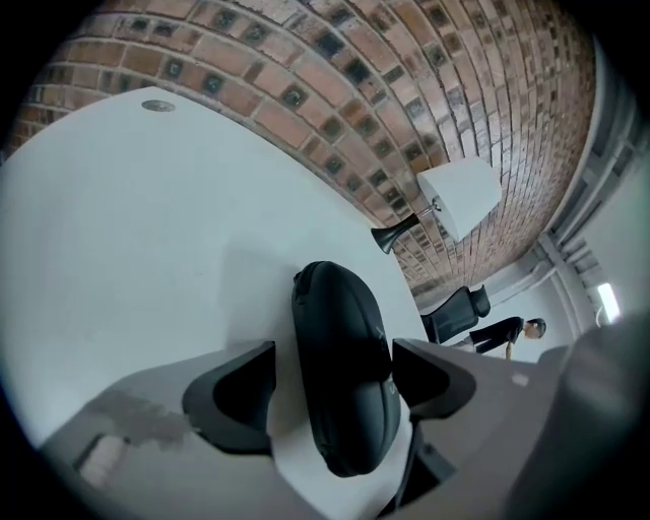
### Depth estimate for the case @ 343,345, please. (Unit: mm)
98 mm

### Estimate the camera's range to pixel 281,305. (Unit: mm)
130 mm

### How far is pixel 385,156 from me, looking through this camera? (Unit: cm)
33.4 cm

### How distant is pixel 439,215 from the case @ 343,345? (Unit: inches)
18.0 in

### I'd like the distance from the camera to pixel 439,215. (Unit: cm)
37.8 cm

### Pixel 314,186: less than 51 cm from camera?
Yes

